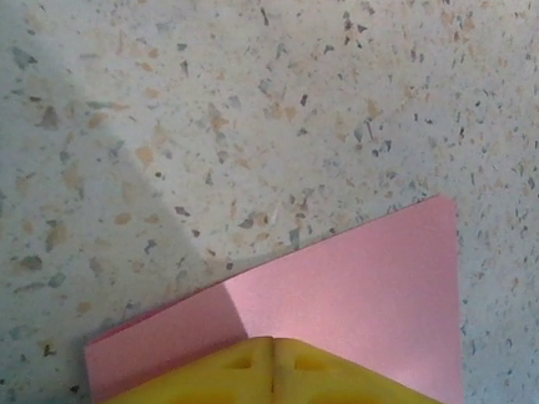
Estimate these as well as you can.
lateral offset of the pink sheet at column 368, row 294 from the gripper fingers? 22 mm to the right.
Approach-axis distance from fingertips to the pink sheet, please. ~21 mm.
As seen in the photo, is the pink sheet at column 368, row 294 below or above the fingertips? Above.
